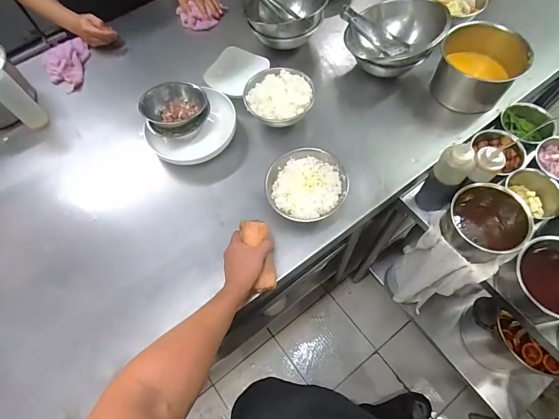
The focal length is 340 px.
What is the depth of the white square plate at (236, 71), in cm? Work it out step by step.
Edge pixels: (252, 53), (217, 90)
Physical size ≈ 13.7 cm
Size in the image = √((252 − 217)² + (90 − 53)²) = 51 px
Distance = focal length × physical size / size in the image = 340 × 13.7 / 51 = 91.3 cm
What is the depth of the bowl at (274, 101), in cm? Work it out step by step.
Edge pixels: (243, 97), (314, 97)
Physical size ≈ 17.6 cm
Size in the image = 314 − 243 = 71 px
Distance = focal length × physical size / size in the image = 340 × 17.6 / 71 = 84.3 cm
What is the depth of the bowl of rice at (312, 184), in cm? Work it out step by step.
Edge pixels: (264, 184), (349, 184)
Physical size ≈ 18.4 cm
Size in the image = 349 − 264 = 85 px
Distance = focal length × physical size / size in the image = 340 × 18.4 / 85 = 73.6 cm
